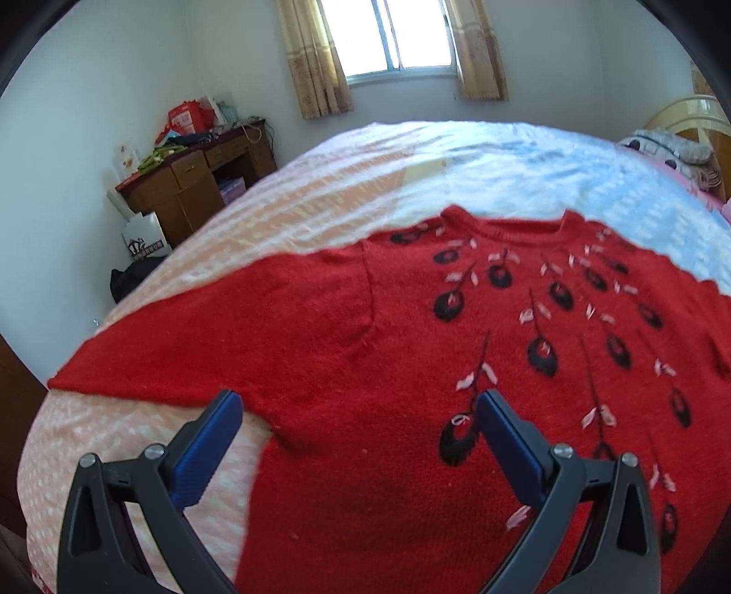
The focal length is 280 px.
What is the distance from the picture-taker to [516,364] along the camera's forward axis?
0.449 ft

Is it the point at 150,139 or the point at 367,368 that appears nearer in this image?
the point at 367,368

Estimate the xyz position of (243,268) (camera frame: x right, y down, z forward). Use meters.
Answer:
(-0.108, -0.041, 0.249)

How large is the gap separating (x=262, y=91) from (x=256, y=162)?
681 millimetres

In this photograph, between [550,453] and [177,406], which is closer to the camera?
[550,453]

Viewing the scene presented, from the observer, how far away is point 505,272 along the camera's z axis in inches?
7.72

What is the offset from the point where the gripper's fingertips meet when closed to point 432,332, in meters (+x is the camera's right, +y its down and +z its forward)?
(0.047, -0.023, 0.036)

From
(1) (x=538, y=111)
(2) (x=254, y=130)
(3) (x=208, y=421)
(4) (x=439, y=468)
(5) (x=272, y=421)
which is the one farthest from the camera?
(2) (x=254, y=130)

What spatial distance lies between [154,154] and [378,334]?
1668 millimetres

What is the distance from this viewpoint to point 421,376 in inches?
5.71

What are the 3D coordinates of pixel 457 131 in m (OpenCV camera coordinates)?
(0.331, -0.596, 0.739)

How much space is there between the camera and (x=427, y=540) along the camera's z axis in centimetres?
8.4

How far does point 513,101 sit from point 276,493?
230.5 centimetres

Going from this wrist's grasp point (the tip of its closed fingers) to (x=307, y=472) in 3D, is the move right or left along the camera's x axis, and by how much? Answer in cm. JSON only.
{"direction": "left", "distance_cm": 2.3}

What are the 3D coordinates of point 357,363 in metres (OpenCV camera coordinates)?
(0.000, 0.029, 0.160)

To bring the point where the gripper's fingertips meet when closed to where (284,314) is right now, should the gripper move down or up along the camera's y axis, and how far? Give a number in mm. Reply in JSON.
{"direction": "up", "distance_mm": 34}

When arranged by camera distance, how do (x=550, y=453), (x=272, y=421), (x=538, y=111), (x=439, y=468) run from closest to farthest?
(x=550, y=453), (x=439, y=468), (x=272, y=421), (x=538, y=111)

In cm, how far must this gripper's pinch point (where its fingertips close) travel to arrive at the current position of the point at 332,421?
2.4

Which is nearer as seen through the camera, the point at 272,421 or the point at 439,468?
the point at 439,468

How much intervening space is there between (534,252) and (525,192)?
0.172 metres

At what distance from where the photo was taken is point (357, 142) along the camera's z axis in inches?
29.79

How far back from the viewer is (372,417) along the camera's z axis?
0.132m

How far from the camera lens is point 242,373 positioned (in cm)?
16.6

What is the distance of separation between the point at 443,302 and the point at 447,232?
102 millimetres

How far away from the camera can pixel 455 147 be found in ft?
1.766

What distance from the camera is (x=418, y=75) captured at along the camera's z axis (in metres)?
1.431

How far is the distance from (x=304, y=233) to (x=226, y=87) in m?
2.512
